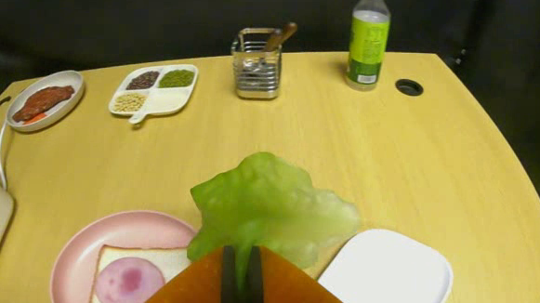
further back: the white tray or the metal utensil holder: metal utensil holder
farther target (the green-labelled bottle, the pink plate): green-labelled bottle
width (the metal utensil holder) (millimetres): 77
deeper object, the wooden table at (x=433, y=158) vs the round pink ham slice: wooden table
